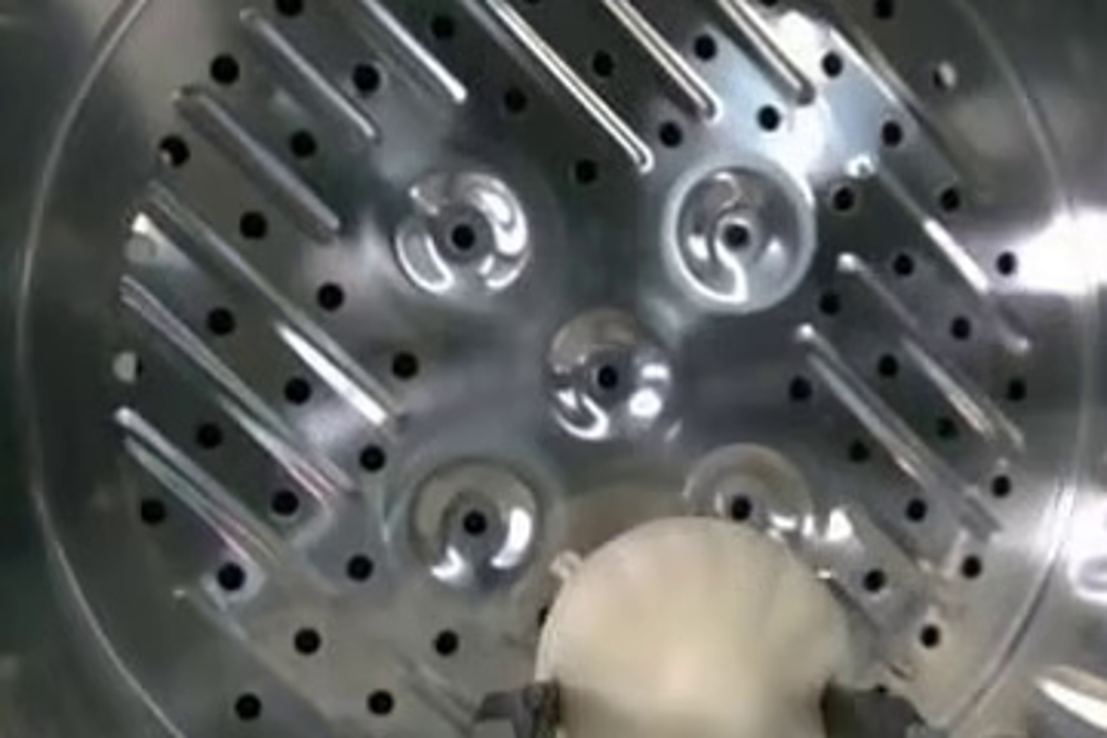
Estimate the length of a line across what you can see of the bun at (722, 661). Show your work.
Actual size ≈ 7.3 cm
Endpoints: (539, 661), (847, 661)
Apparent size = 847 − 539 = 308 px
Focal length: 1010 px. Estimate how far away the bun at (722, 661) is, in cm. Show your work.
Depth = focal length × actual size / apparent size = 1010 × 7.3 / 308 = 23.9 cm
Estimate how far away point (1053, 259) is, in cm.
28.5
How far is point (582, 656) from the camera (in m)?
0.233
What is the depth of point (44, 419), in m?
0.229
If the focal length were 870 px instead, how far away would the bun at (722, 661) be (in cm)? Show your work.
Depth = focal length × actual size / apparent size = 870 × 7.3 / 308 = 20.6 cm
